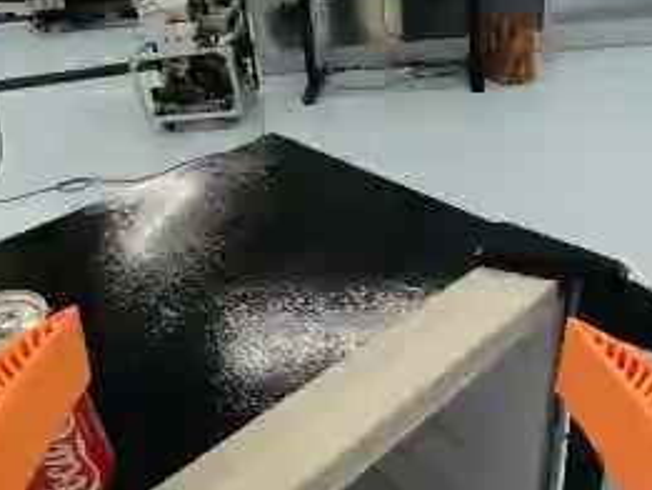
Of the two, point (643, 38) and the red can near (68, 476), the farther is point (643, 38).
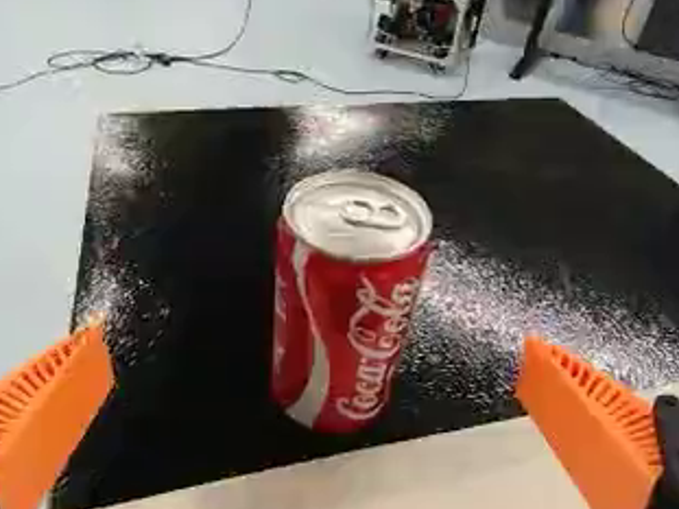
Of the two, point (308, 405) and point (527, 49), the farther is point (527, 49).
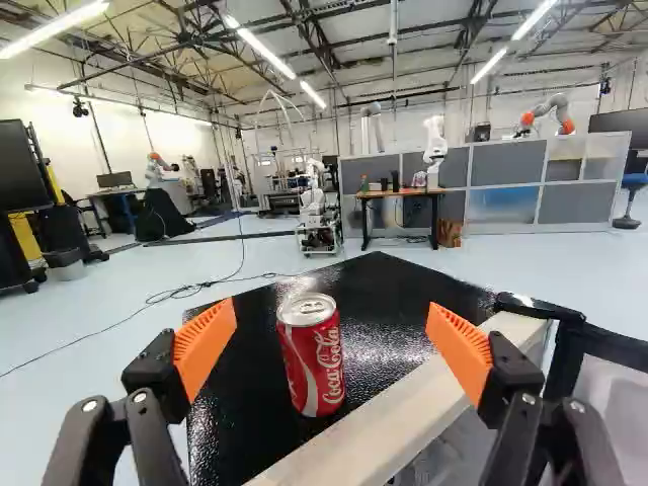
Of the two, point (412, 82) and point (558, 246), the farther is point (412, 82).
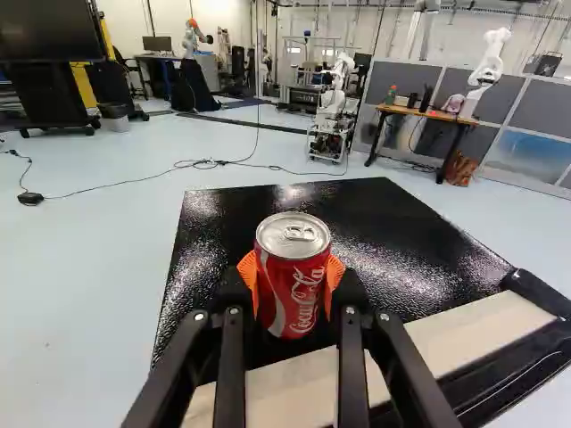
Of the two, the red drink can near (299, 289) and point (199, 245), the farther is point (199, 245).
